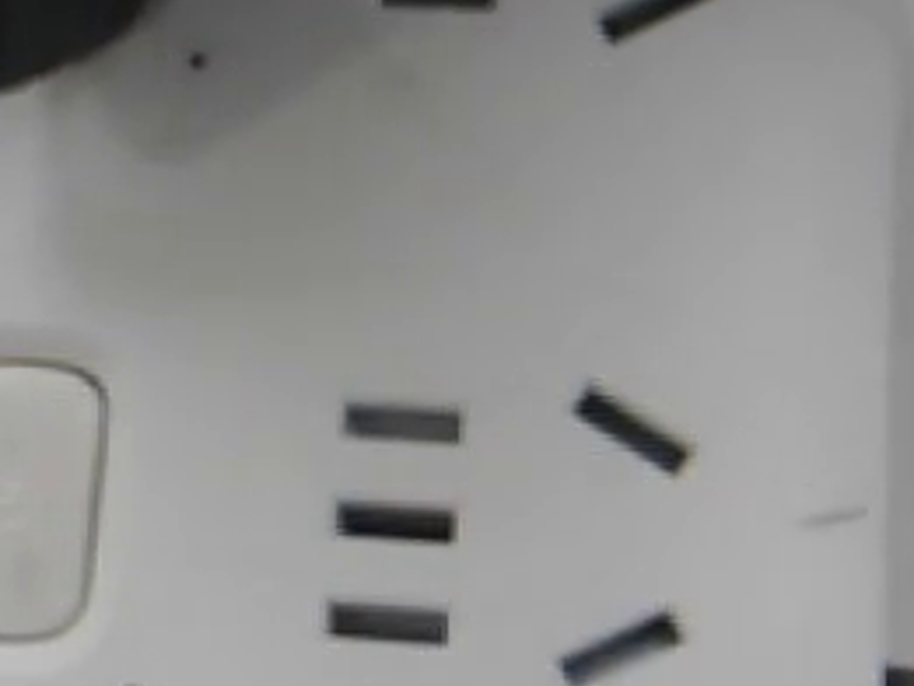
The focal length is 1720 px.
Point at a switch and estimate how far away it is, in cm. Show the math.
Pixel: (15, 484)
Opposite edges: (0, 640), (27, 365)
Apparent span = √((27 - 0)² + (640 - 365)²) = 276 px
Actual span ≈ 1.8 cm
Depth = focal length × actual span / apparent span = 1720 × 1.8 / 276 = 11.2 cm
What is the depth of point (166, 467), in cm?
10.8
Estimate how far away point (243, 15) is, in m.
0.115
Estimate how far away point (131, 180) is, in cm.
11.3
